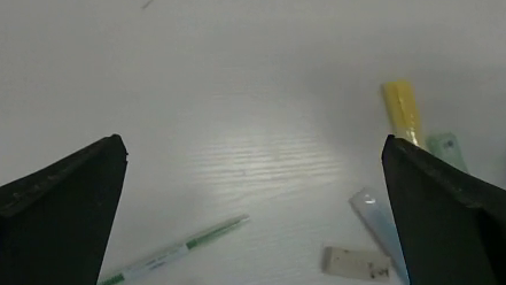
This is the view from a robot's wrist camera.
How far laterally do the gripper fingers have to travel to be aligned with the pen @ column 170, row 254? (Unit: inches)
2.7 inches left

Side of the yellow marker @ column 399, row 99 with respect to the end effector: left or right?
Right

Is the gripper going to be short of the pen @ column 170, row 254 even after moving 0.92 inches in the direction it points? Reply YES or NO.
YES

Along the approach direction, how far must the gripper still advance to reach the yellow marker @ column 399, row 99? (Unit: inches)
6.8 inches

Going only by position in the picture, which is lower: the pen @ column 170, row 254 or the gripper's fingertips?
The pen @ column 170, row 254

